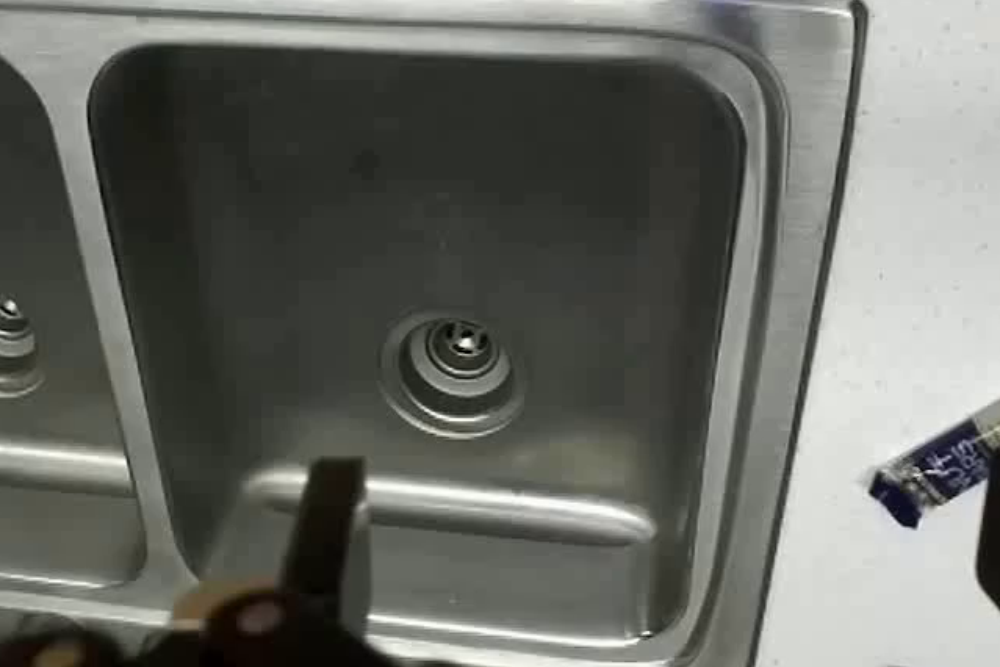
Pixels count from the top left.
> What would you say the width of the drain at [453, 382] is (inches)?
4.1 in or so.
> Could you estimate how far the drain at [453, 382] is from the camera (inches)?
34.1 in or so.
